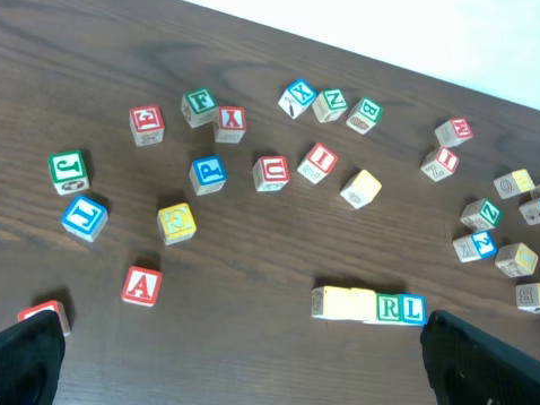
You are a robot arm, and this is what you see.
Q: Would the red-lettered cube located at <142, 282> be in the half of this photo touching the neighbouring image if the neighbour went on the right?
A: No
Q: After spinning the image half a turn, is the red-lettered cube located at <142, 282> on the right-hand side?
A: Yes
